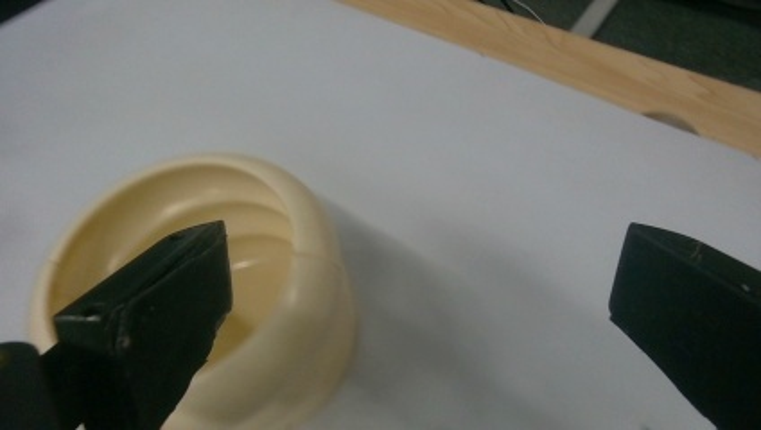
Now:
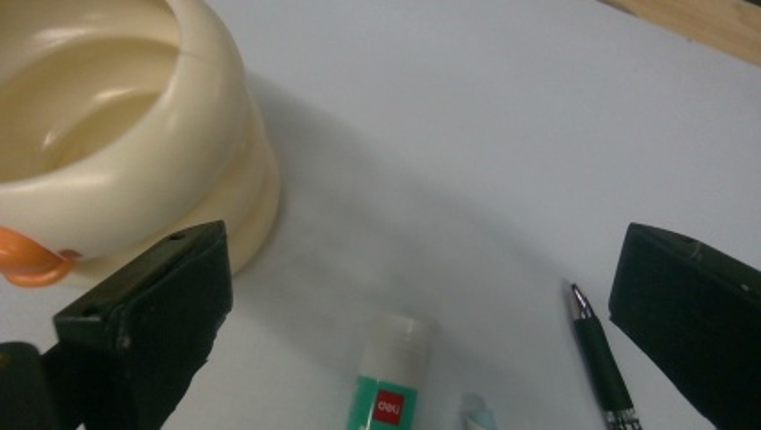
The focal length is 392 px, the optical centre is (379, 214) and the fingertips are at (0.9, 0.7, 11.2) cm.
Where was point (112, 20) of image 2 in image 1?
[218, 192]
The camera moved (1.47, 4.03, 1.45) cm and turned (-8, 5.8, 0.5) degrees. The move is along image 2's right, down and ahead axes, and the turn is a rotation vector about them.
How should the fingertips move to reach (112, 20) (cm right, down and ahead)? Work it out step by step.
Same point in image 1: (218, 192)
Lens distortion: small
Without the rotation = (218, 192) rotated by (8, -5.8, -0.5) degrees = (165, 135)
Disparity in y = 135 - 20 = 115 px
Pixels from centre = 135 - 214 = -79 px
Depth = (focal length · move down - pixels from centre · move ahead) / disparity = (392 · 4.03 - (-79) · 1.45) / 115 = (1579.76 - (-114.55)) / 115 = 1694.31 / 115 = 14.7 cm
Right of the camera = (x - centre x) · depth / focal length = (112 - 379) · 14.7 / 392 = -10.0 cm
Down from the camera = (y - centre y) · depth / focal length = (20 - 214) · 14.7 / 392 = -7.3 cm
From the fingertips = (right, down, depth) - fingertips = (-10.0, -7.3, 14.7) - (0.9, 0.7, 11.2) = (-10.9, -8.0, 3.5) cm
If I closed now, would that point be between the fingertips? no
